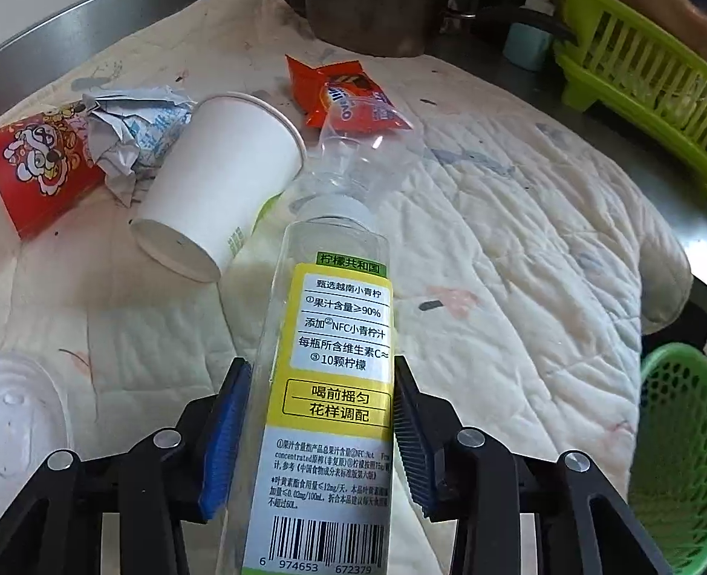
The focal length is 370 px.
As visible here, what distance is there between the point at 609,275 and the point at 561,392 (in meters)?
0.110

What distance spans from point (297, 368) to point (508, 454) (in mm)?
60

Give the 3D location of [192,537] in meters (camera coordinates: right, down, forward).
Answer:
(-0.064, 0.107, 0.120)

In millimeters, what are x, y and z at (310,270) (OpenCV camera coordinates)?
(-14, -6, 123)

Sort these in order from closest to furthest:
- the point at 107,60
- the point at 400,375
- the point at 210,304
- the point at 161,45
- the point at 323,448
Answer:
the point at 323,448 → the point at 400,375 → the point at 210,304 → the point at 107,60 → the point at 161,45

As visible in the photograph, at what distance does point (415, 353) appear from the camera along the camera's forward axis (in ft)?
0.592

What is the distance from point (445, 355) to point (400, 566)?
0.104m

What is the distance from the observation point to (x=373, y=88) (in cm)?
27.7

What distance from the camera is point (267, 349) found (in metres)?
0.109

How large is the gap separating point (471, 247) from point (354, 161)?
10.2 cm

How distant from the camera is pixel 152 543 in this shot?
45 millimetres

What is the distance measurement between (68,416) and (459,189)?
0.277 m

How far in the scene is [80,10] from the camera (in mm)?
193

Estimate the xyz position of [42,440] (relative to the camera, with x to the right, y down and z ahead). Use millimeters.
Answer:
(-149, 79, 124)

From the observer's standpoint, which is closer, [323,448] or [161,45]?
[323,448]

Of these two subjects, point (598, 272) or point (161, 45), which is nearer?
point (598, 272)

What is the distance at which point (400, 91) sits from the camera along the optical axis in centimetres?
32.4

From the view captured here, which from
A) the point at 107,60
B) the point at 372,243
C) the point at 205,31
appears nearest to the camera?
the point at 372,243

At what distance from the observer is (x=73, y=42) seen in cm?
20.7

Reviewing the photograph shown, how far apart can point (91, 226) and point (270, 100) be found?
7.34 inches

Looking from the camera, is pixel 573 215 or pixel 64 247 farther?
pixel 573 215

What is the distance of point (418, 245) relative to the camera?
21.9 cm

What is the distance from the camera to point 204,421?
3.32 inches
